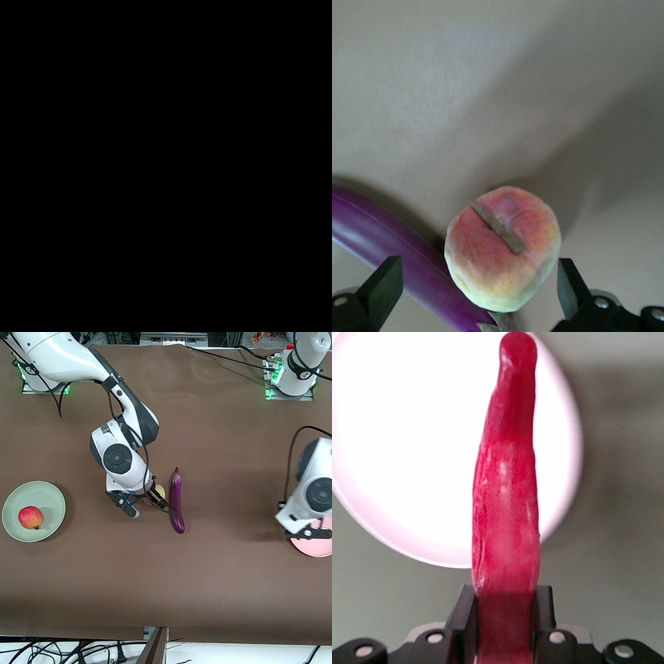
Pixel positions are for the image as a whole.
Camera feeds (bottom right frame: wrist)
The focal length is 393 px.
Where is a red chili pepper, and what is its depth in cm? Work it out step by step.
Pixel: (505, 506)
Edges: (472, 514), (538, 514)
Size in pixels = 538 - 472 = 66 px
Physical size ≈ 2.4 cm
Depth = focal length × physical size / size in pixels = 393 × 2.4 / 66 = 14.3 cm
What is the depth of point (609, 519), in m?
0.287
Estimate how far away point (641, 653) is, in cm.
10.8
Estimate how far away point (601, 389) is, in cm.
25.7
